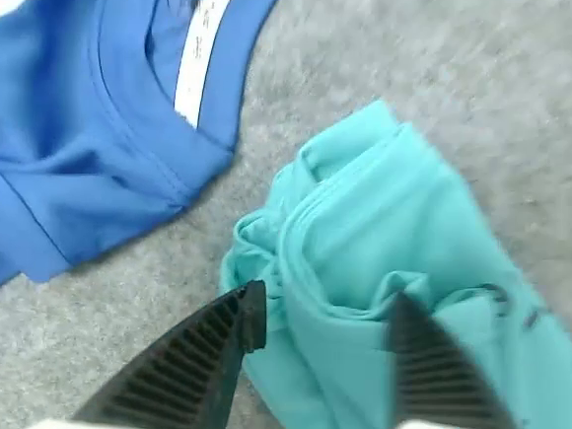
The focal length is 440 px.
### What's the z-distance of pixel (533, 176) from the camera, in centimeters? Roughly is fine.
19

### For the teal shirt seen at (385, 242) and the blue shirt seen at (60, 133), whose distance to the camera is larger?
blue shirt

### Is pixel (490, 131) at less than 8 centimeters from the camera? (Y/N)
N

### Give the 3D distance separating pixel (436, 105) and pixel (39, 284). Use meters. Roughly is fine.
0.18

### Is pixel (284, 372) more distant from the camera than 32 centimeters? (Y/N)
N

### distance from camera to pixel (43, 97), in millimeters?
173

